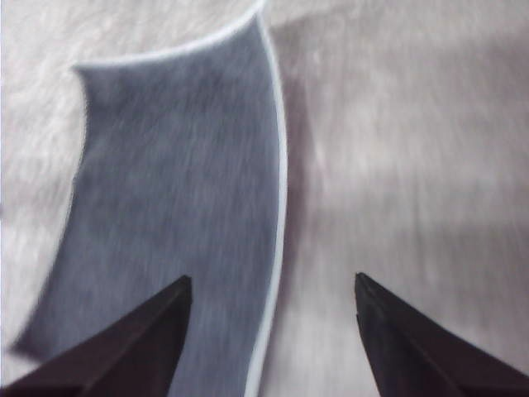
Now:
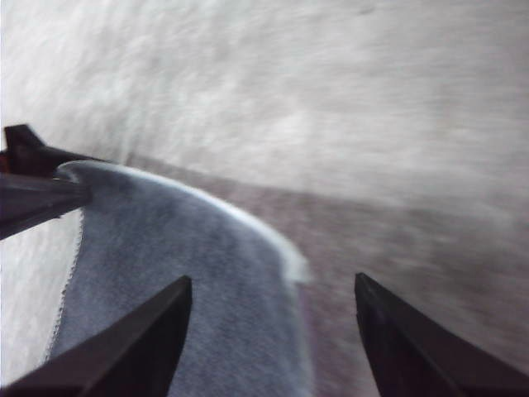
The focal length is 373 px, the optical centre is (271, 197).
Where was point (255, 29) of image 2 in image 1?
out of view
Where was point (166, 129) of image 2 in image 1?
[153, 36]
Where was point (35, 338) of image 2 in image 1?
[43, 239]
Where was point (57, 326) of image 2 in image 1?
[67, 216]
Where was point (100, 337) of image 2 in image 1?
on the gripper
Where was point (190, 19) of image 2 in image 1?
out of view
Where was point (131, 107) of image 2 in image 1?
[120, 34]
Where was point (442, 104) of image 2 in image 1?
out of view
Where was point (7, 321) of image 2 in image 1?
[9, 244]
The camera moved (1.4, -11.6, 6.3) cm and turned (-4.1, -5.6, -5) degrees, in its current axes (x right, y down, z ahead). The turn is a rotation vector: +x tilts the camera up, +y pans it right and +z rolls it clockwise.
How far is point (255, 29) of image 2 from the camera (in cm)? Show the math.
In image 1: out of view, so can't triangulate
Depth ≈ 20.4 cm
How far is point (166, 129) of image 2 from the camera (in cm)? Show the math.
In image 1: (153, 36)
Lens distortion: small
With the camera's turn undone = (153, 36) rotated by (4.1, 5.6, 5) degrees = (204, -1)
Parallax in y = -1 − 129 = -130 px
Pixels from centre = -1 − 197 = -198 px
Depth = (focal length × move down − pixels from centre × move ahead) / parallax = (373 × (-11.6) − (-198) × 6.3) / (-130) = (-4326.8 − (-1247.4)) / (-130) = -3079.4 / (-130) = 23.7 cm
